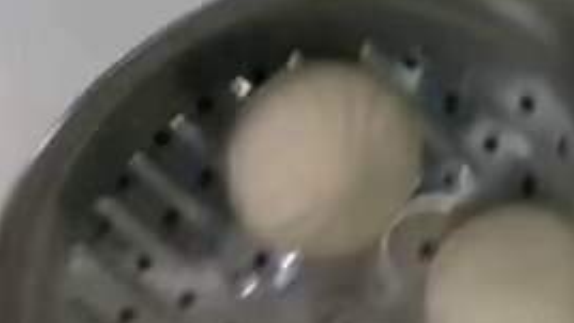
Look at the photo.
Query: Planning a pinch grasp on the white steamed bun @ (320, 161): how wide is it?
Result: The span of the white steamed bun @ (320, 161) from edge to edge is 2.9 in.
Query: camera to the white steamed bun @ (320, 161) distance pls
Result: Relative to the camera, the white steamed bun @ (320, 161) sits at a depth of 10.0 in.
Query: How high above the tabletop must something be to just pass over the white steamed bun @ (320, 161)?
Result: Measured up from the tabletop, the highest point of the white steamed bun @ (320, 161) is at 7.8 in.
